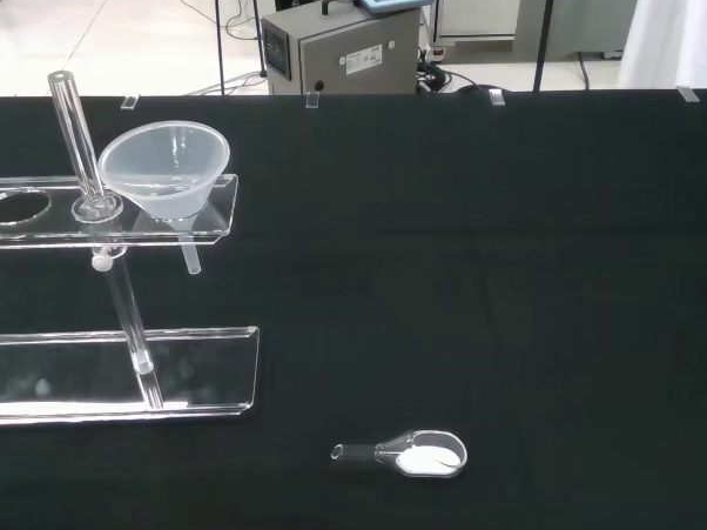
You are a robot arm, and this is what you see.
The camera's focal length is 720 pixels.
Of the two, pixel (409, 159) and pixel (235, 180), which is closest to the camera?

Pixel (235, 180)

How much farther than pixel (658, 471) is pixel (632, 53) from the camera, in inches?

44.4 inches

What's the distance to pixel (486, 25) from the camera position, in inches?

100.8 inches

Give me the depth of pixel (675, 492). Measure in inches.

21.9 inches

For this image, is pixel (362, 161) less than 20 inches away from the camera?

No

